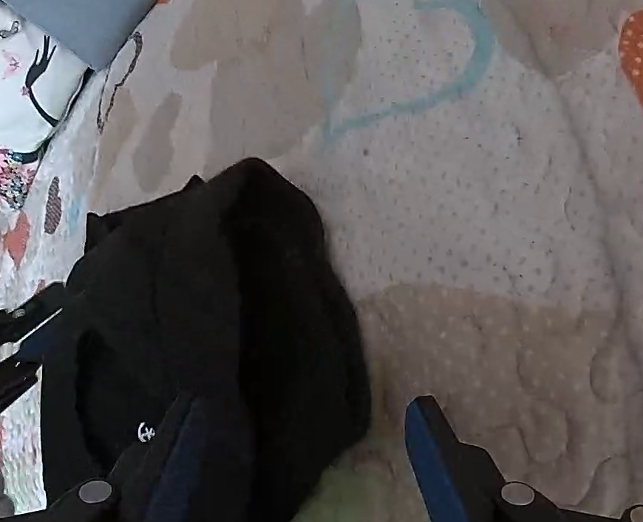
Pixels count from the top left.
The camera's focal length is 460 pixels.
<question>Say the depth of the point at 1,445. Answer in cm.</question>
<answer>53.3 centimetres</answer>
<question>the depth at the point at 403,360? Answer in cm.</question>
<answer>14.0 centimetres</answer>
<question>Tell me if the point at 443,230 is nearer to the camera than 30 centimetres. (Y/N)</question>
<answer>Y</answer>
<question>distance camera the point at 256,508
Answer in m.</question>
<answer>0.145 metres</answer>
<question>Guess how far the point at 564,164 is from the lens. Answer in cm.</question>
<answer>12.1 centimetres</answer>
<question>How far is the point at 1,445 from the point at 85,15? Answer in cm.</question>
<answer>62.1 centimetres</answer>
